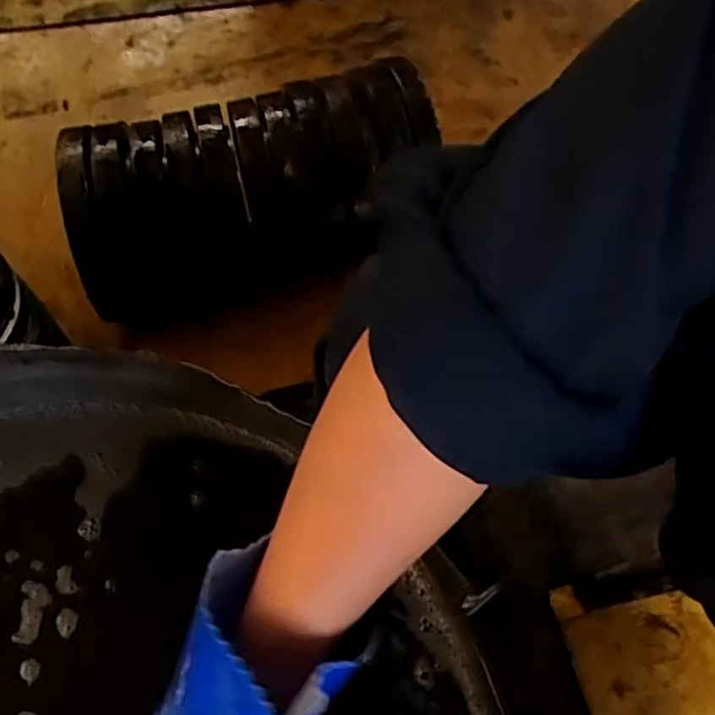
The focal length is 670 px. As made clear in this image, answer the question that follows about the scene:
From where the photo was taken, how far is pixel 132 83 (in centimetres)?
102.5

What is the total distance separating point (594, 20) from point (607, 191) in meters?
1.405

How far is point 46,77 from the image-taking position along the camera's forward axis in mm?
1014

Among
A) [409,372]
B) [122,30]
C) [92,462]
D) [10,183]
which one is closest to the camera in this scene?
[409,372]

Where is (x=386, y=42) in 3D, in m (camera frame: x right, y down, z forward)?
(0.049, -0.529, 1.134)

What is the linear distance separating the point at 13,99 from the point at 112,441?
740 millimetres

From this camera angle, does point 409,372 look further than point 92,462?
No

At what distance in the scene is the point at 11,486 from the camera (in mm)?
476

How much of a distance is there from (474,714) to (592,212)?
35.3 centimetres

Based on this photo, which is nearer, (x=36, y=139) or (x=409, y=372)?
(x=409, y=372)

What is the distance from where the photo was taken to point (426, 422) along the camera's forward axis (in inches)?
9.37

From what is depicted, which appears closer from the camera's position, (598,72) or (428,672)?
(598,72)

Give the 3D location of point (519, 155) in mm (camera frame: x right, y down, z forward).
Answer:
(49, -61, 204)

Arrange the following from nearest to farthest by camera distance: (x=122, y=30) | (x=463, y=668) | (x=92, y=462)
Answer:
(x=463, y=668) < (x=92, y=462) < (x=122, y=30)

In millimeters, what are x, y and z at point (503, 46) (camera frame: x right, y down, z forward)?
(263, -562, 1217)

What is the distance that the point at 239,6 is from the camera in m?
1.139

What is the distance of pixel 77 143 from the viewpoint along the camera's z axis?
0.713 m

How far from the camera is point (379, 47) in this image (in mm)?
1114

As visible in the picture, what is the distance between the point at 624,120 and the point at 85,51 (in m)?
1.079

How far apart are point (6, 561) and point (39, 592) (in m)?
0.033

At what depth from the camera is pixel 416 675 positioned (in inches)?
17.14

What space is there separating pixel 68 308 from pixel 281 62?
1.756 ft

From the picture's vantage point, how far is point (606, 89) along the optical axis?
0.189m
